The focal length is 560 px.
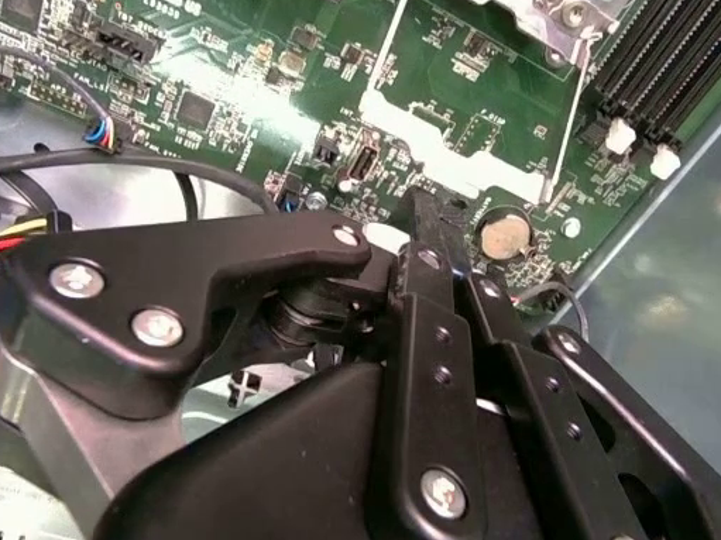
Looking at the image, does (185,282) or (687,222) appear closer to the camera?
(185,282)

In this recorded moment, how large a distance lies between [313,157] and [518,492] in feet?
0.48

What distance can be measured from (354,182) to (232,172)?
44mm

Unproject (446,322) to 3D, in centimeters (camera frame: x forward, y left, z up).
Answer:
(10.0, -1.5, -0.9)

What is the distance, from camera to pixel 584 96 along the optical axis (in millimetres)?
188

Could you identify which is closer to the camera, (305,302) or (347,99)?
(305,302)

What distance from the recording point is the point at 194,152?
20.2 centimetres

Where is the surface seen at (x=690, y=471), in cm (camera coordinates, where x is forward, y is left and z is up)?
(9.5, -5.8, -3.5)

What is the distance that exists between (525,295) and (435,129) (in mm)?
79

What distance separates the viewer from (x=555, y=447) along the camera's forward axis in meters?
0.08

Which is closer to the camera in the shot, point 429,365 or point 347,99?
point 429,365

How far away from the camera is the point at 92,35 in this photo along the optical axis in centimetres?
17.9

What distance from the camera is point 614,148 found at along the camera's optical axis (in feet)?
0.59

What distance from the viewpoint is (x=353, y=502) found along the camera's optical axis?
6.6cm

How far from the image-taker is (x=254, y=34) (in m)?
0.18

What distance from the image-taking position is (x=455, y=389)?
3.26 inches
